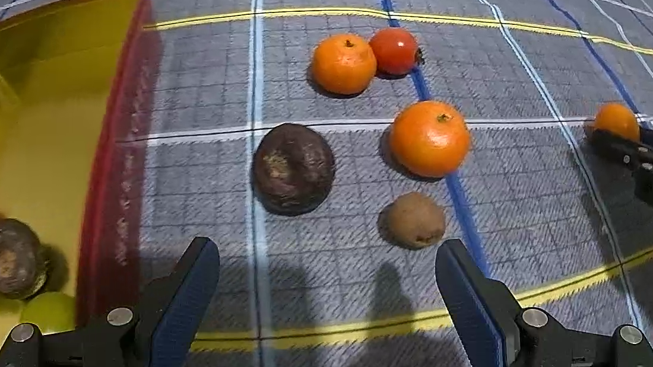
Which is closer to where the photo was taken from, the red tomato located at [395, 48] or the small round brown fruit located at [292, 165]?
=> The small round brown fruit
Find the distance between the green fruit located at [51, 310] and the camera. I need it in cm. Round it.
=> 11 cm
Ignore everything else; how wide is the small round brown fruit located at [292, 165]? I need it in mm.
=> 38 mm
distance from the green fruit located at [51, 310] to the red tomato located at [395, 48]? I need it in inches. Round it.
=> 9 in
